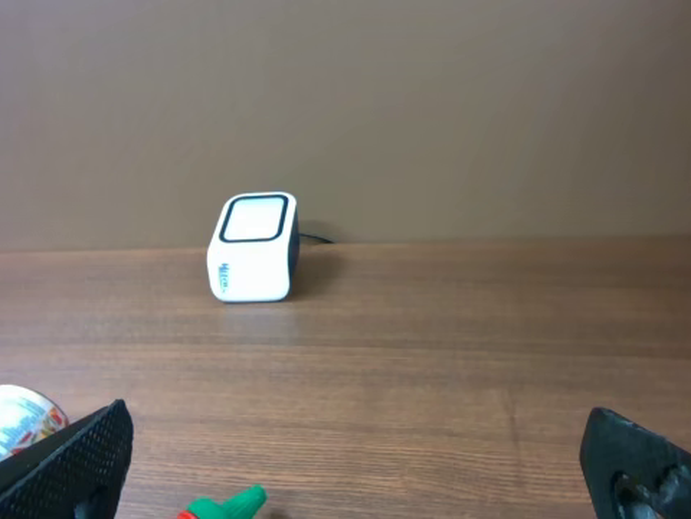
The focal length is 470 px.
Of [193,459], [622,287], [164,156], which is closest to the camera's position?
[193,459]

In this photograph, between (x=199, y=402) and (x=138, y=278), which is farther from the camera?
(x=138, y=278)

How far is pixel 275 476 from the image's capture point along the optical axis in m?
0.31

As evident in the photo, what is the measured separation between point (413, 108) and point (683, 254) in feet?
1.17

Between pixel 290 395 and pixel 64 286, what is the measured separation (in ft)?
1.28

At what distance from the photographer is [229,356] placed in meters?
0.43

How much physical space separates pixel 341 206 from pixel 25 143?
0.44m

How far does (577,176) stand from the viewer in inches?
22.31

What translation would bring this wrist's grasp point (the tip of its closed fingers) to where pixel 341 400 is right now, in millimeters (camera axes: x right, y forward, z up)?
(-5, 270, -75)

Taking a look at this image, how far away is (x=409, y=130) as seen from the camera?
1.864ft

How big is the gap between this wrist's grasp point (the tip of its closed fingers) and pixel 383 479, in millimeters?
229

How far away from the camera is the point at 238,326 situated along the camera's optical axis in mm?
475

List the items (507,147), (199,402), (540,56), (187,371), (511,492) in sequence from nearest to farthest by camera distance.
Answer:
(511,492) < (199,402) < (187,371) < (540,56) < (507,147)

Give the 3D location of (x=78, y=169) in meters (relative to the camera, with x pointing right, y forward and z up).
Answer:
(-0.368, 0.650, 0.124)

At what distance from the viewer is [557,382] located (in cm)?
36.0

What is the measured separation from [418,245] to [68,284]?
0.45m

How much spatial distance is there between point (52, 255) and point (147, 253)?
0.15 meters

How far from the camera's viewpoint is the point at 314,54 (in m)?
0.54

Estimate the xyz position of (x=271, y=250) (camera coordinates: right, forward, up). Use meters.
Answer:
(-0.078, 0.497, 0.010)

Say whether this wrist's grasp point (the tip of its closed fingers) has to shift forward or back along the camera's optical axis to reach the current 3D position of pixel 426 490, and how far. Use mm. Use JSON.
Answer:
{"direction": "forward", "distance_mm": 191}

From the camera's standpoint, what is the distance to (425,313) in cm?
46.6

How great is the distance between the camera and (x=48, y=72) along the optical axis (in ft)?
1.95

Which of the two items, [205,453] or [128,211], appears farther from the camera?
[128,211]

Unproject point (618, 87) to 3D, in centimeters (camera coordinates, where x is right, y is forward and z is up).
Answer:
(30.9, 51.7, 19.5)

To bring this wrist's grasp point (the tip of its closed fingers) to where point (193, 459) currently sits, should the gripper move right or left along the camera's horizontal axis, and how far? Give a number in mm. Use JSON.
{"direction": "left", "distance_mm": 107}

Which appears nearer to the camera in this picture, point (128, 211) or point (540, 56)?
point (540, 56)

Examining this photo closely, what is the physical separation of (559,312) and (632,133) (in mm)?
254
